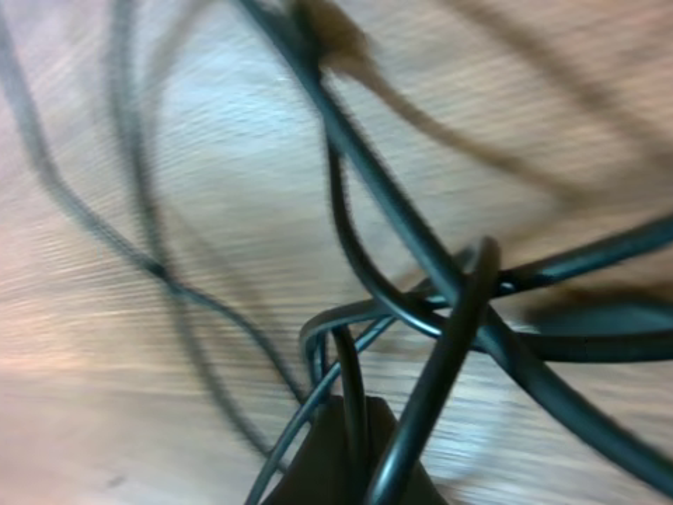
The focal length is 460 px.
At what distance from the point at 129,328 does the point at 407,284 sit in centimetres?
14.4

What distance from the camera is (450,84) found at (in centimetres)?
9.5

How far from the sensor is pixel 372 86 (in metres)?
0.11

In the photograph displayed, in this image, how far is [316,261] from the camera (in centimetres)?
13.2

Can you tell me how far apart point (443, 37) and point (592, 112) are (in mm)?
34

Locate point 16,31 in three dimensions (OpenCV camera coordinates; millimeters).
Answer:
(-128, -89, 187)

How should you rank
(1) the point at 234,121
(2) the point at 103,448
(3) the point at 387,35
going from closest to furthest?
(3) the point at 387,35 < (1) the point at 234,121 < (2) the point at 103,448

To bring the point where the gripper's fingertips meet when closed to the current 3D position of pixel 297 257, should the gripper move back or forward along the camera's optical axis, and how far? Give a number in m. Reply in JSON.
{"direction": "forward", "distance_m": 0.040}

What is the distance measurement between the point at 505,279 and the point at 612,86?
41mm

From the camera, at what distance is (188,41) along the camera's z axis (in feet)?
0.44

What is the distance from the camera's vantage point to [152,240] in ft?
0.58

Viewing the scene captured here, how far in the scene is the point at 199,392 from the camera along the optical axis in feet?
0.62

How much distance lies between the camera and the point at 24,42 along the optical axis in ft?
0.61

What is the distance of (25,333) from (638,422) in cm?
31.2

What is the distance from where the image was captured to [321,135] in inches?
4.63

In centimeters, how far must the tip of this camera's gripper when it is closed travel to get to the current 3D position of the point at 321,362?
4.1

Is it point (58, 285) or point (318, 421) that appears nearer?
point (318, 421)

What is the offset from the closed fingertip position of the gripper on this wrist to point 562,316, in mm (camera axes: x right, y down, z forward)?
(45, -21, 1)

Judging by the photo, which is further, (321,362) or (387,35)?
(321,362)

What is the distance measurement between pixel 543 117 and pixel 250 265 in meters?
0.10

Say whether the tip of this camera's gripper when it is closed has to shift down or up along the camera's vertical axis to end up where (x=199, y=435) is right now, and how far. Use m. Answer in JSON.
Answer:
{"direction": "down", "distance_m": 0.044}

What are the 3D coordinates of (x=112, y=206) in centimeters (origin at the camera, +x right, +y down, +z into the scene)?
(-8.9, -1.8, 18.4)

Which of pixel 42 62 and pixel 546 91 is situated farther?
pixel 42 62

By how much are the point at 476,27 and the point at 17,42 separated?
19.1 centimetres

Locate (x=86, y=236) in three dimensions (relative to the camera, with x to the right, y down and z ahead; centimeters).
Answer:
(-10.9, -0.7, 20.3)

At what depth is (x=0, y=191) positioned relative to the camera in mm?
240

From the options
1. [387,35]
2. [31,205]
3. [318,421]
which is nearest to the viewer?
[318,421]
